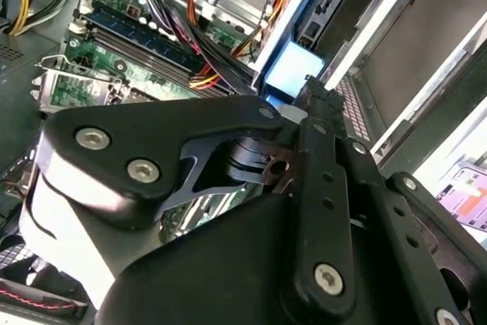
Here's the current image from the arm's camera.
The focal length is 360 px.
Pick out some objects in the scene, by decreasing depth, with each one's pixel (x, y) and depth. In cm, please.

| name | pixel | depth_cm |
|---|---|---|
| green circuit board | [67, 91] | 34.8 |
| green circuit board | [218, 35] | 32.5 |

